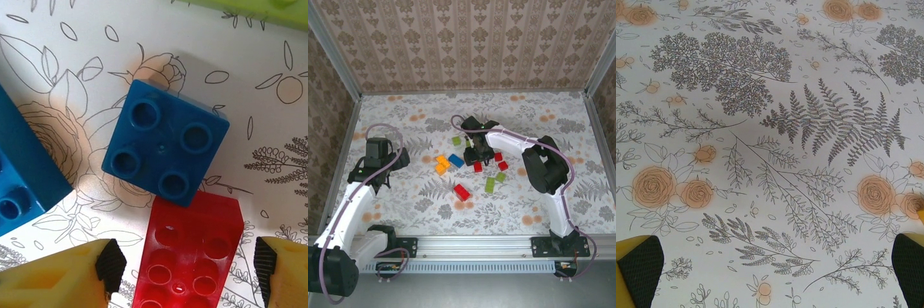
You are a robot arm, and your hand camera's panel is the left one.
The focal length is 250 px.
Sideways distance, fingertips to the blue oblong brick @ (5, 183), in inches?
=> left 2.5
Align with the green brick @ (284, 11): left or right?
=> right
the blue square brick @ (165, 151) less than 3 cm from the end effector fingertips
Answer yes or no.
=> no
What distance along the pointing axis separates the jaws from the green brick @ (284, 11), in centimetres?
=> 1.5
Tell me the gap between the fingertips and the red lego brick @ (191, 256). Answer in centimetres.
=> 0.4
